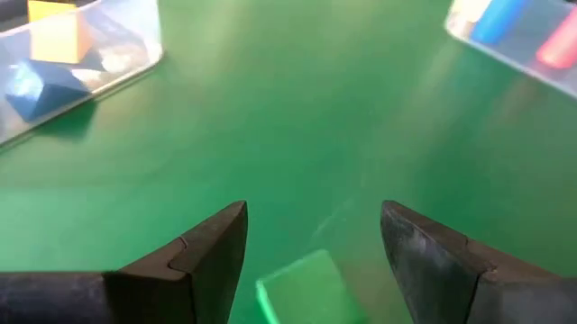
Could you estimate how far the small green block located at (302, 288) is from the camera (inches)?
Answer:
About 4.2 inches from the camera.
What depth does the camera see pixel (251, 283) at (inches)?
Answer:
Around 5.2 inches.
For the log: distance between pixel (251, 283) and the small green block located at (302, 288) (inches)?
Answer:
That's roughly 1.4 inches.
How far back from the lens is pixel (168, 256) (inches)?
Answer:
Pixel (168, 256) sits about 2.5 inches away.
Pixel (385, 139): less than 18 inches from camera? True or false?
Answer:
True.
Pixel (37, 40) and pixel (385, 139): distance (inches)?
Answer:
It's about 8.1 inches.
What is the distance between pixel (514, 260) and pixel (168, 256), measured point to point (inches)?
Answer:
My estimate is 3.0 inches.
